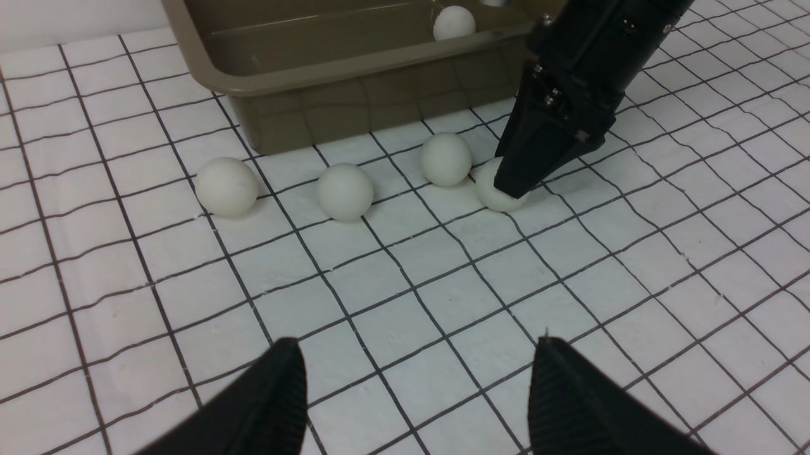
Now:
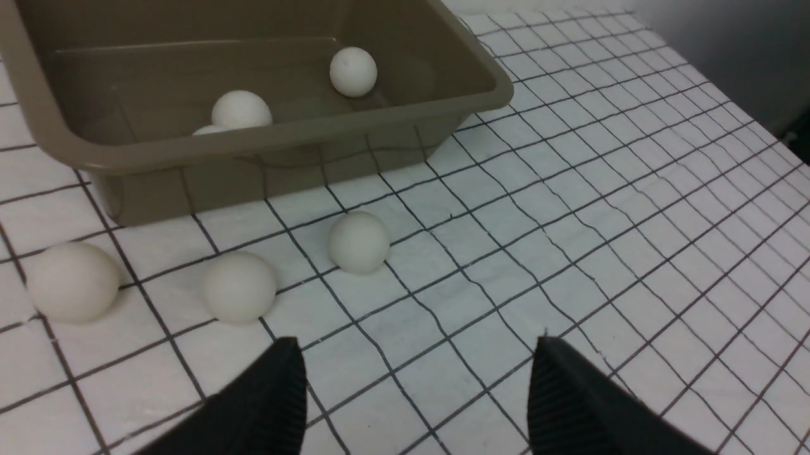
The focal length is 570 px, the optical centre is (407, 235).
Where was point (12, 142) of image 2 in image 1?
[185, 100]
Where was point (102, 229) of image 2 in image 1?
[247, 157]
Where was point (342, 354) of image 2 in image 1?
[429, 247]
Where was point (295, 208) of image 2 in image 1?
[395, 139]
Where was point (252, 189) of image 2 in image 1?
[359, 123]
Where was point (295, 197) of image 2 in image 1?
[395, 130]
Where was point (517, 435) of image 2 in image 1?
[586, 313]
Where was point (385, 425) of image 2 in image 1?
[464, 300]
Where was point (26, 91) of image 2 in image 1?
[187, 44]
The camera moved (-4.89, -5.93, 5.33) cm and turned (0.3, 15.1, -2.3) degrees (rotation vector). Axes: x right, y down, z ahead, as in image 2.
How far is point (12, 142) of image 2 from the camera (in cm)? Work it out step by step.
Same point in image 1: (185, 100)
Lens distortion: small
Corrected for the turn = (185, 100) rotated by (-0.3, -15.1, 2.3) degrees = (-5, 69)
Parallax in y = 69 - 142 = -73 px
Pixels from centre = 69 - 235 = -166 px
Depth = (focal length * move down - pixels from centre * move ahead) / parallax = (570 * (-5.93) - (-166) * 5.33) / (-73) = (-3380.1 - (-884.78)) / (-73) = -2495.32 / (-73) = 34.2 cm
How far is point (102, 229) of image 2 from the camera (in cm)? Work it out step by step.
Same point in image 1: (247, 157)
Lens distortion: small
Corrected for the turn = (247, 157) rotated by (-0.3, -15.1, 2.3) degrees = (72, 141)
Parallax in y = 141 - 229 = -88 px
Pixels from centre = 141 - 235 = -94 px
Depth = (focal length * move down - pixels from centre * move ahead) / parallax = (570 * (-5.93) - (-94) * 5.33) / (-88) = (-3380.1 - (-501.02)) / (-88) = -2879.08 / (-88) = 32.7 cm
